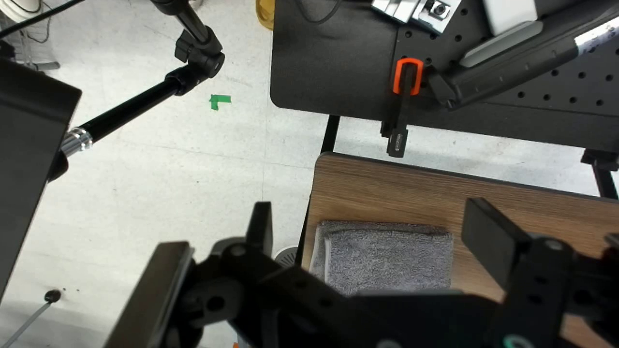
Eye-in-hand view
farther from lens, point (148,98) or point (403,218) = point (403,218)
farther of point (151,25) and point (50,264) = point (50,264)
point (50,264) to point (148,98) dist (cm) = 181.1
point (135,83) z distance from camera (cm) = 125.7
